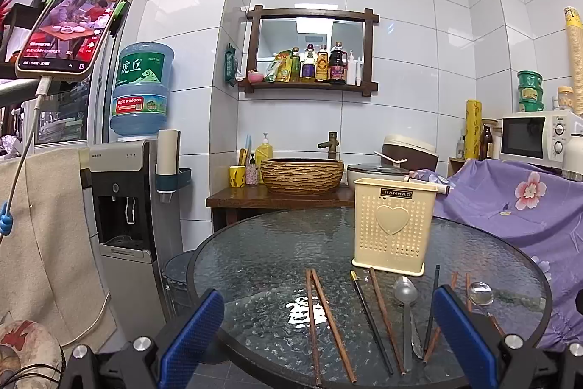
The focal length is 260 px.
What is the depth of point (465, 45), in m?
1.314
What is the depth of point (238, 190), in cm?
121.1
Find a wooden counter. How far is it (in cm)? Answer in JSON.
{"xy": [262, 199], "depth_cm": 103.6}
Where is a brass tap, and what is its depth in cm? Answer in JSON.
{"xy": [332, 141], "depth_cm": 136.2}
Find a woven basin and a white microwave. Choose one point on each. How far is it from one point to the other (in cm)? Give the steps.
Woven basin: pixel (302, 175), depth: about 105.9 cm
White microwave: pixel (537, 135), depth: about 83.0 cm
Gap in the image plane: about 104.3 cm
Depth gap = 105.9 - 83.0 = 22.9 cm
Distance = sqrt(gap in the image plane^2 + depth gap^2) = sqrt(104.3^2 + 22.9^2) = 106.8 cm
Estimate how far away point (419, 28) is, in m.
1.285
